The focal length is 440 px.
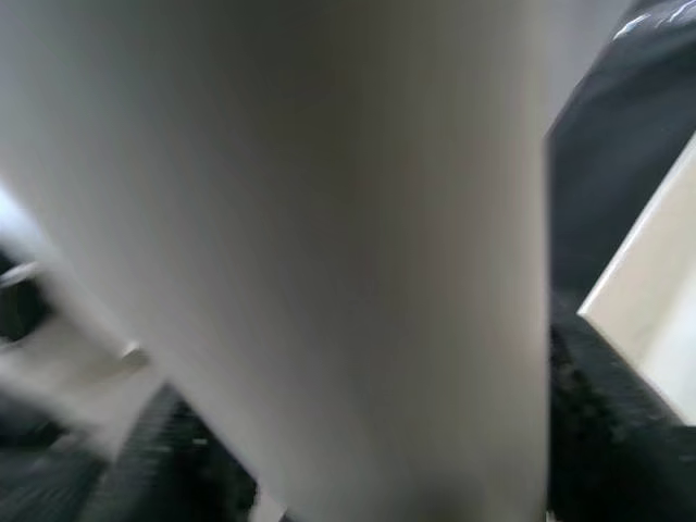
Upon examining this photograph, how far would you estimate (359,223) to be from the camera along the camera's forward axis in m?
0.057

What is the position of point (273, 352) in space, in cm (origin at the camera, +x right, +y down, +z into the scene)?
(-1.1, 1.5, 6.5)

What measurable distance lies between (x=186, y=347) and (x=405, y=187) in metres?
0.043

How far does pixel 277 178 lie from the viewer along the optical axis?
0.186 ft

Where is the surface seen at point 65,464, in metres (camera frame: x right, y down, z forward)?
(-0.039, 0.030, 0.061)

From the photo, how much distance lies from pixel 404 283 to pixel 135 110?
1.58 inches

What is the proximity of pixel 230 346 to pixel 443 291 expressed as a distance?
33mm

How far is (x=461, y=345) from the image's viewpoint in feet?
0.210

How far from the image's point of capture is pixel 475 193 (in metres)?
0.060

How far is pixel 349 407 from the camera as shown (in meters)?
0.065

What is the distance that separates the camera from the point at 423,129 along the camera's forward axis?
0.177 ft

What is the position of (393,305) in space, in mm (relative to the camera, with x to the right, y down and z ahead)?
(7, 7, 60)

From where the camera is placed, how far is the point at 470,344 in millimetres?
65

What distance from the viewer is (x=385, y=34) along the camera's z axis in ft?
0.164

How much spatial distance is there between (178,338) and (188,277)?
0.43 inches

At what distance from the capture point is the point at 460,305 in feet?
0.205
